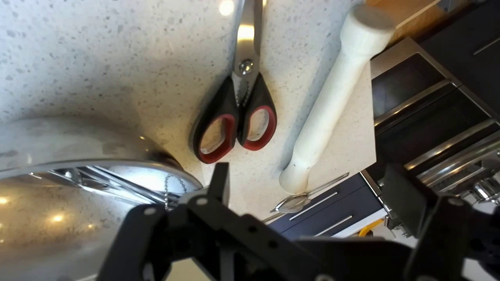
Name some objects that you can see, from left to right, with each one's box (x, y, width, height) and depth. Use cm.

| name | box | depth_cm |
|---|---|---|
| metal bowl | [0, 117, 202, 163] | 23.6 |
| black and red scissors | [191, 0, 86, 164] | 26.2 |
| metal utensil | [270, 173, 80, 40] | 58.9 |
| dark drawer cabinet | [270, 174, 111, 66] | 165.4 |
| white rolling pin | [279, 5, 116, 189] | 22.0 |
| stainless steel oven | [362, 38, 138, 157] | 163.5 |

